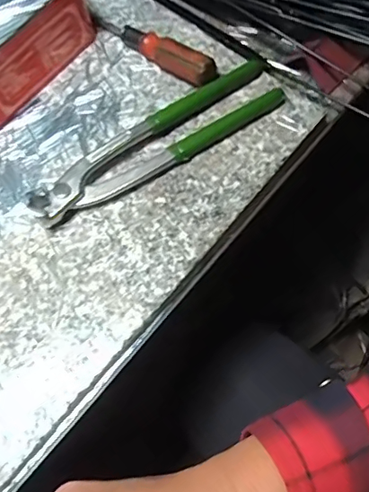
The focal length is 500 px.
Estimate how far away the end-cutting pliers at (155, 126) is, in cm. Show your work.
Edge pixels: (36, 214), (263, 63)
Actual size across the line of sight ≈ 19.6 cm
Apparent size = √((263 − 36)² + (214 − 63)²) = 273 px
Depth = focal length × actual size ÷ apparent size = 500 × 19.6 ÷ 273 = 35.9 cm
